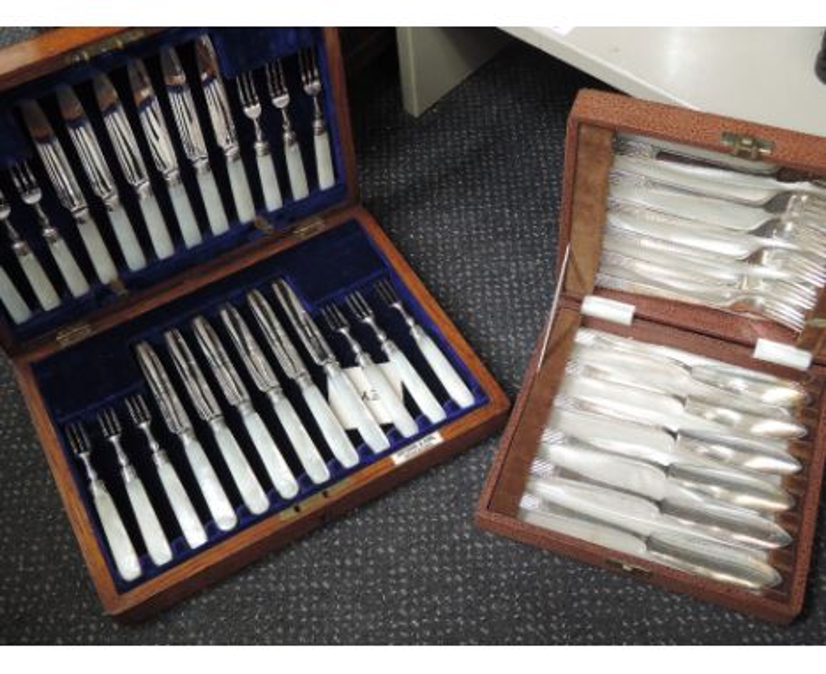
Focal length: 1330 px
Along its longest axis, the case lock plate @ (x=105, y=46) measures 0.06 meters.
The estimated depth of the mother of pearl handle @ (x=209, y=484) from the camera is 1.05 meters.
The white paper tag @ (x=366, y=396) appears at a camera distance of 1.10 meters.
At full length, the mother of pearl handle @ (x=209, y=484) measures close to 0.08 meters.
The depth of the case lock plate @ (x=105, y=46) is 0.94 meters.
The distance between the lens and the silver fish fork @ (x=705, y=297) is 1.04 meters.
